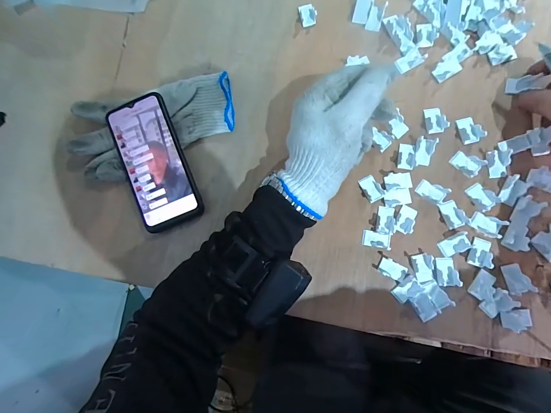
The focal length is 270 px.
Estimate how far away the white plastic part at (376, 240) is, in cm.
30.6
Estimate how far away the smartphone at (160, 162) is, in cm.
33.5
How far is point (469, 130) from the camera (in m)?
0.301
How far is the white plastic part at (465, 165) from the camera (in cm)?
30.6
